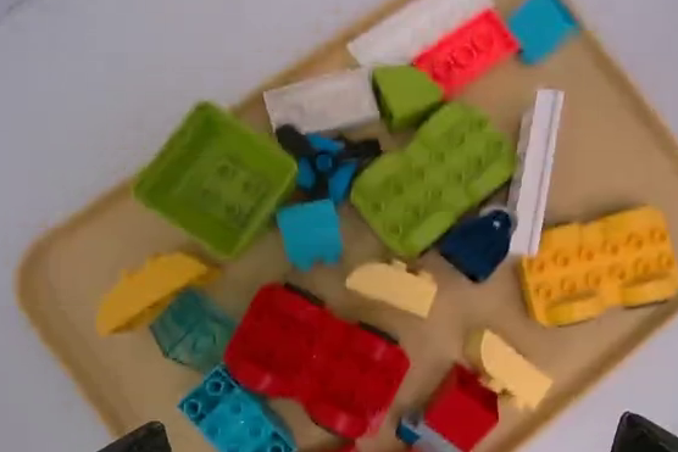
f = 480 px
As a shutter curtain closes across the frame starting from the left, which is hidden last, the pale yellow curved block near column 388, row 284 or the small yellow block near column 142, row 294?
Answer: the pale yellow curved block
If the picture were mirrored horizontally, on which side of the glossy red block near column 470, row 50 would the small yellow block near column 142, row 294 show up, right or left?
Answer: right
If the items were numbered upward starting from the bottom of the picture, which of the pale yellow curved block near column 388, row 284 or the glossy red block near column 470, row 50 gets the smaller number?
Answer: the pale yellow curved block
